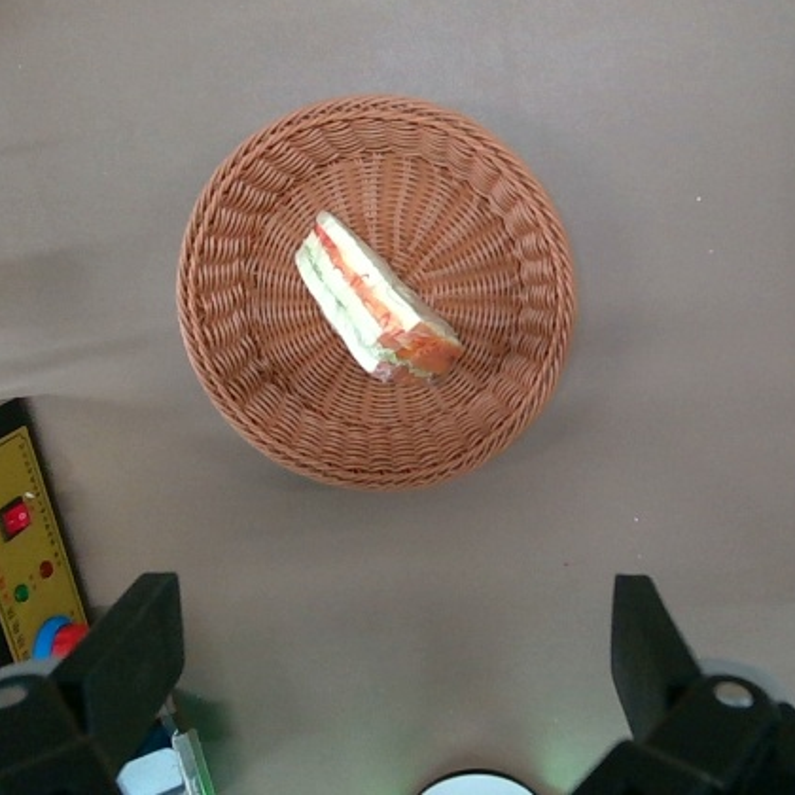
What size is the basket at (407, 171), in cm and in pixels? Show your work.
True size ≈ 29.0 cm
Edge pixels: (176, 293), (572, 293)
Size in pixels = 572 - 176 = 396 px
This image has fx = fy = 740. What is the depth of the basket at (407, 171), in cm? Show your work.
Depth = focal length × true size / size in pixels = 740 × 29.0 / 396 = 54.2 cm
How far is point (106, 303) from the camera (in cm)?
59.8
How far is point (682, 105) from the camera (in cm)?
56.2
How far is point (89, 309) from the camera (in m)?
0.599
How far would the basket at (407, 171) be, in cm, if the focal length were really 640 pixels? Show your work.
Depth = focal length × true size / size in pixels = 640 × 29.0 / 396 = 46.9 cm
